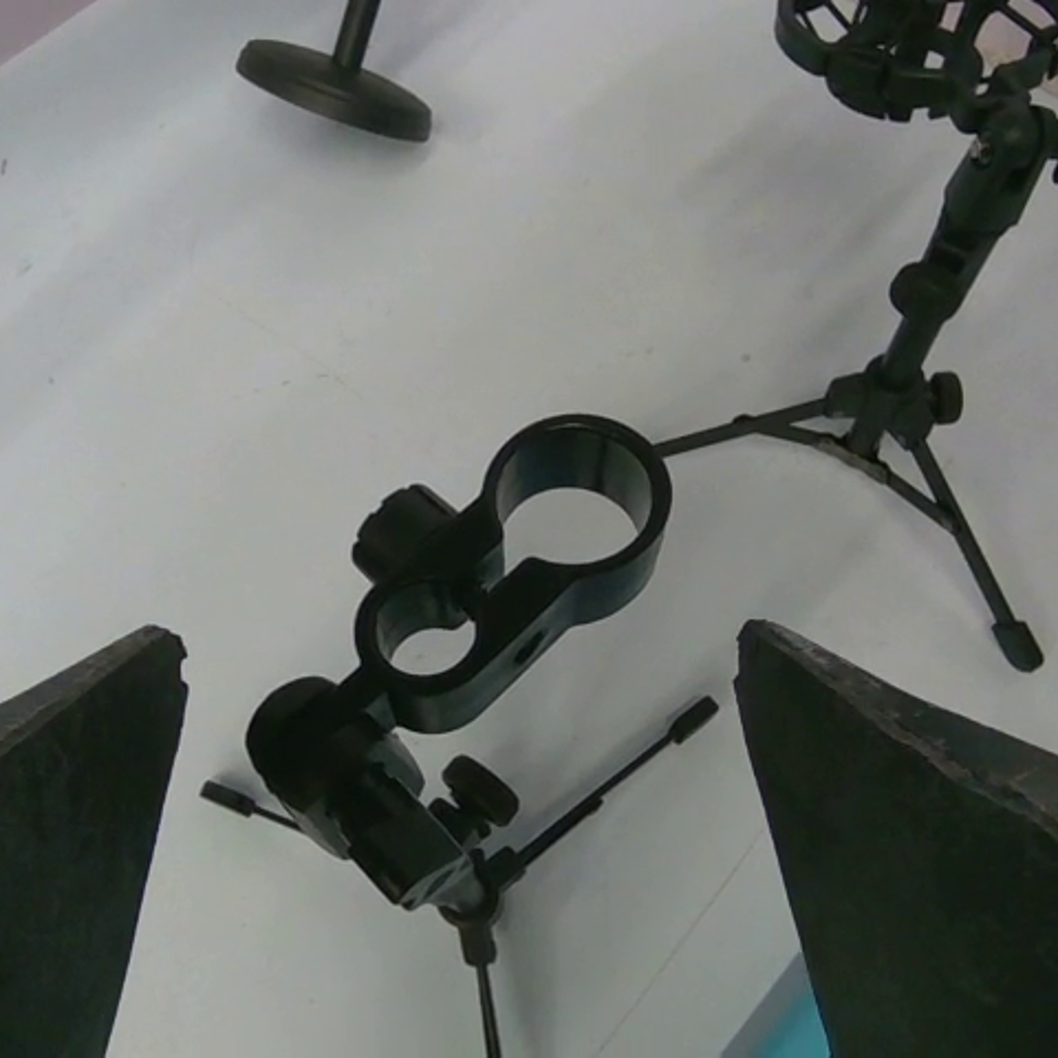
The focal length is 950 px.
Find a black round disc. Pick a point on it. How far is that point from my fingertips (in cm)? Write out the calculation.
Where the fingertips would meet: at (458, 642), depth ≈ 14.9 cm
Black round disc: at (294, 71), depth ≈ 49.5 cm
Ahead = object depth − fingertip depth = 49.5 − 14.9 = 34.6 cm
Right of the fingertips ≈ -8.7 cm
Down from the fingertips ≈ -25.9 cm
Straight-line distance = √(ahead² + right² + down²) = √(34.6² + (-8.7)² + (-25.9)²) = 44.1 cm
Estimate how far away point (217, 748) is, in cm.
41.6
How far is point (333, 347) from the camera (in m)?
0.50
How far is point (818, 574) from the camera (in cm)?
41.7
